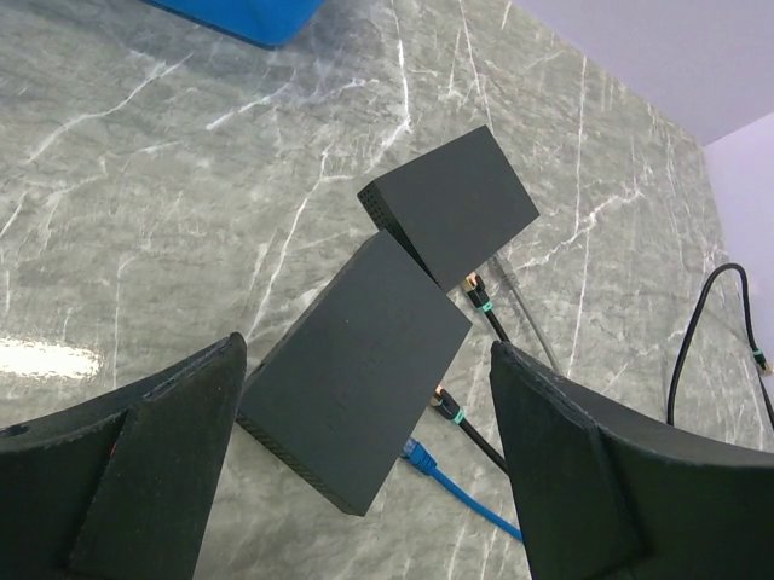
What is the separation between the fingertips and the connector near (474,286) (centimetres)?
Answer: 24.6 centimeters
